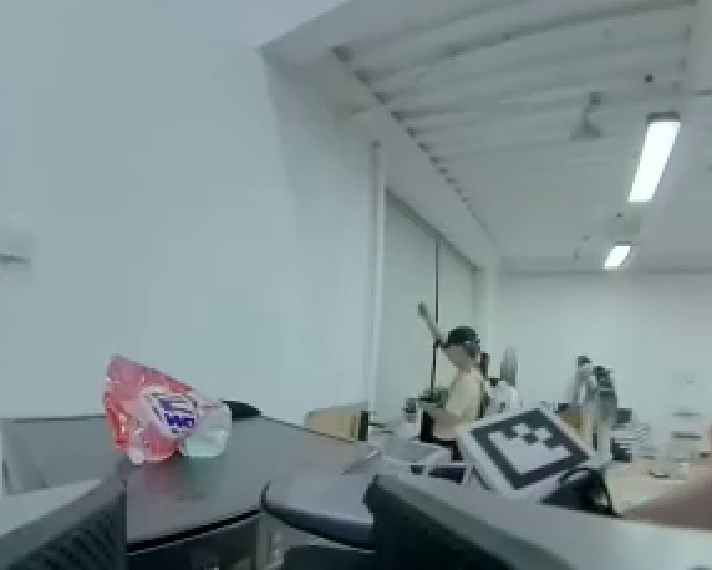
Prompt: Check which of point (x=459, y=504) and point (x=200, y=275) is farther from the camera. Format: JSON
Response: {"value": "point (x=200, y=275)"}

Prompt: Hey, which is nearer the camera, point (x=56, y=215) or point (x=506, y=48)? Format: JSON
Response: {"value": "point (x=56, y=215)"}

Prompt: Would you say point (x=548, y=170) is behind point (x=232, y=197), depth-wise, from the camera's view? Format: JSON
Response: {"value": true}

Prompt: Distance from point (x=459, y=504) to point (x=200, y=275)? [m] A rough figure will do. Format: JSON
Response: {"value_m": 1.3}

Prompt: Camera distance of point (x=364, y=275)? [m] A rough figure will do. Format: JSON
Response: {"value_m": 2.4}

Prompt: Give an estimate of the distance between point (x=56, y=215) and point (x=364, y=275). [m] A rough figure will do. Format: JSON
Response: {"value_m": 1.8}

